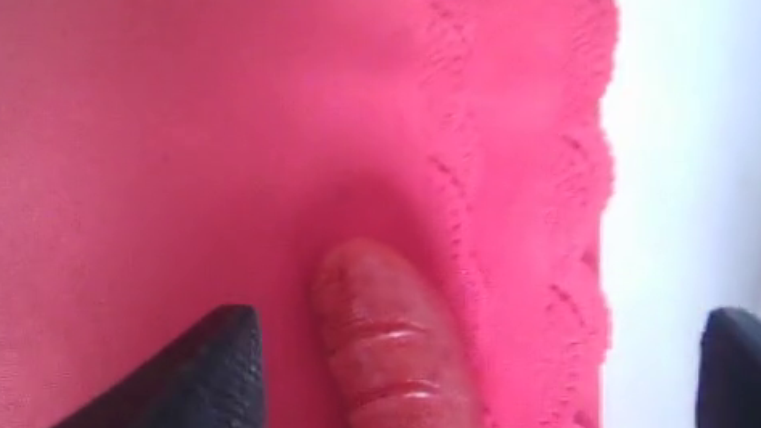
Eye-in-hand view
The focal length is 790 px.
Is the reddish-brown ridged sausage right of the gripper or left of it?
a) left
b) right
a
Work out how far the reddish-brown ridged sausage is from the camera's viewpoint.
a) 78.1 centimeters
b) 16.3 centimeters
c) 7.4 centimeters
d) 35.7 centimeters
b
